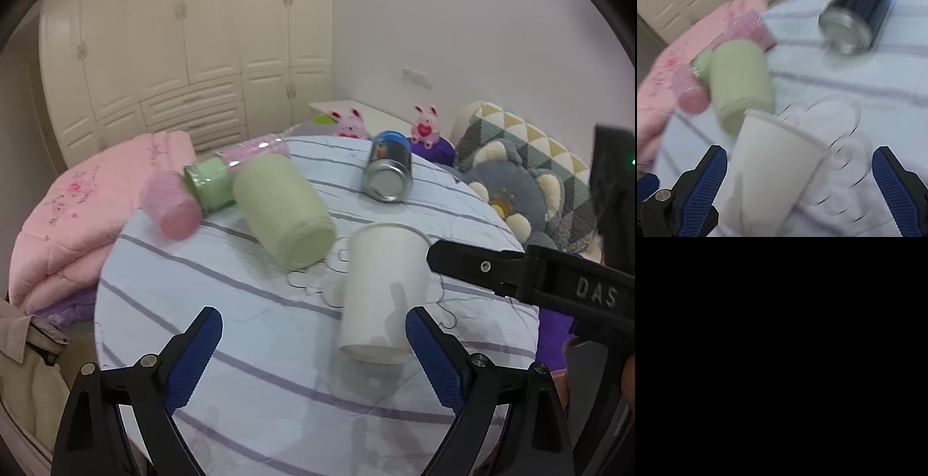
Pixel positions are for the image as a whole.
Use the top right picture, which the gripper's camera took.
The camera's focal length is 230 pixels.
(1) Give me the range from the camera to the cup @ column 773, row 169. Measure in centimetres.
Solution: Around 15.4 cm.
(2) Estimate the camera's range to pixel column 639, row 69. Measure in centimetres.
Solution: Around 255.9 cm.
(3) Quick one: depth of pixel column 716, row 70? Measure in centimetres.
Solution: Around 25.9 cm.
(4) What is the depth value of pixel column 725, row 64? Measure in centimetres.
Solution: Around 25.3 cm.
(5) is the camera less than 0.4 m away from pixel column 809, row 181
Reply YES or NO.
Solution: YES.
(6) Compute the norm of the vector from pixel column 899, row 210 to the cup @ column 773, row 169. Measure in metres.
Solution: Around 0.092 m.
